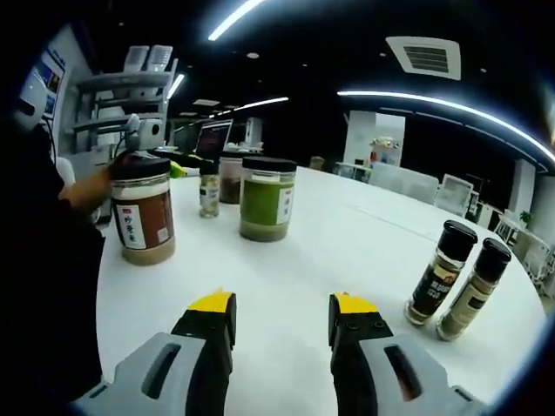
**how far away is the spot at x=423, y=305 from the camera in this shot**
117mm.

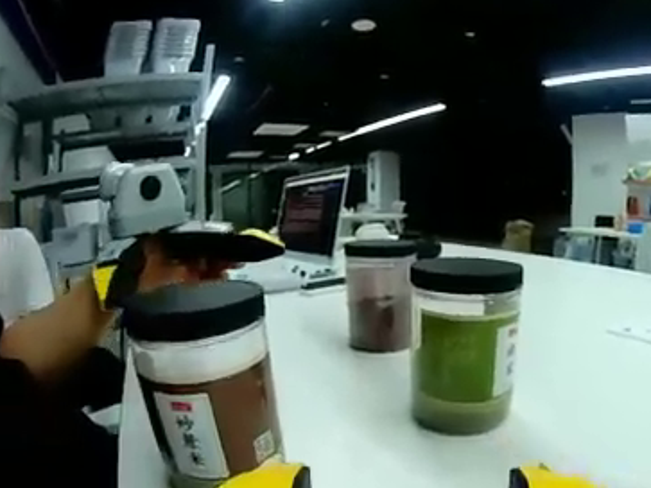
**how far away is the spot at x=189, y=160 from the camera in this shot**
2142mm.

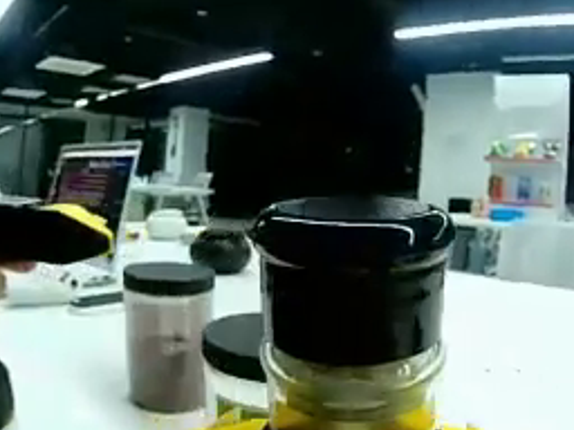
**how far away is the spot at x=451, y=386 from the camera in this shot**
455mm.

